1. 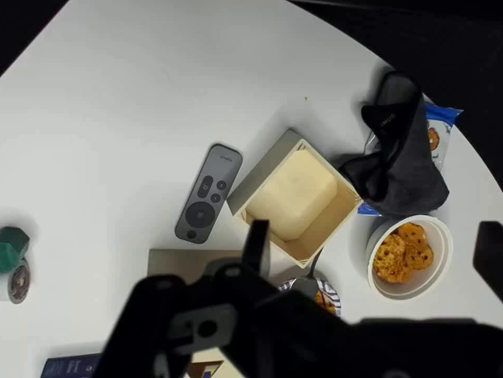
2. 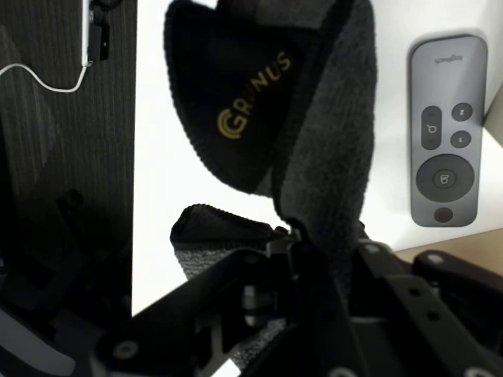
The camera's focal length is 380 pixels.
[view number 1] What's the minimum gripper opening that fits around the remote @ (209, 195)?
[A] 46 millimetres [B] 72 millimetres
[A]
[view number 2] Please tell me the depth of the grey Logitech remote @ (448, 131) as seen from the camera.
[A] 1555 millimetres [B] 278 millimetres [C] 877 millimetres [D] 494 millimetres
[B]
